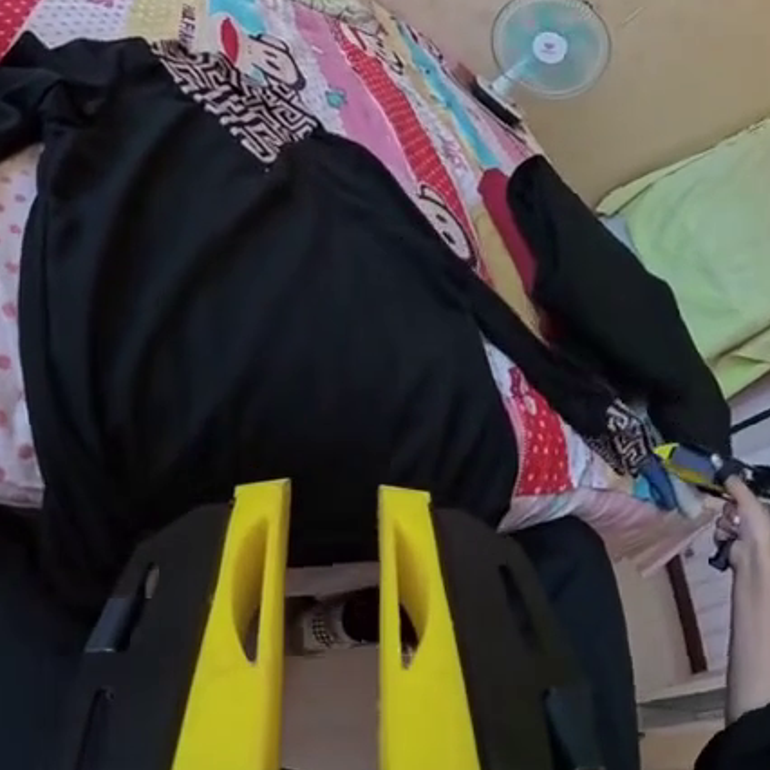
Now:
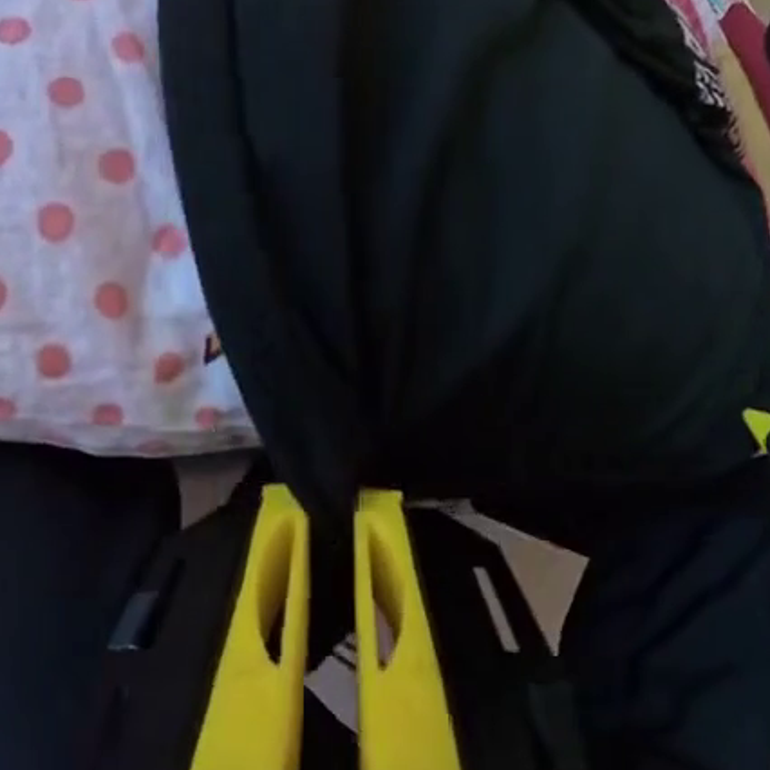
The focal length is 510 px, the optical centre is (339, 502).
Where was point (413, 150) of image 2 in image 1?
[133, 344]
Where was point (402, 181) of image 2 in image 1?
[127, 359]
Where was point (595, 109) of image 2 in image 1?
[274, 296]
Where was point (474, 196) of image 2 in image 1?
[172, 360]
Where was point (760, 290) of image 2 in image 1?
[461, 381]
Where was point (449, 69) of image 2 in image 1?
[157, 299]
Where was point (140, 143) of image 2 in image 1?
[12, 352]
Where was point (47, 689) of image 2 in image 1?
out of view
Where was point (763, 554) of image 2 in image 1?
[565, 591]
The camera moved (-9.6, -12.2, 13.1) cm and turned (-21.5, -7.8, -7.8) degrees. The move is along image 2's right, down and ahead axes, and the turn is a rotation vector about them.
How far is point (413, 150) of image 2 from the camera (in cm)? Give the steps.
Match in image 1: (133, 344)
Lens distortion: too large to triangulate
Depth ~ 13.3 cm
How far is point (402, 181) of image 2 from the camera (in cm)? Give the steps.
Match in image 1: (127, 359)
Lens distortion: too large to triangulate
Depth ~ 13.3 cm
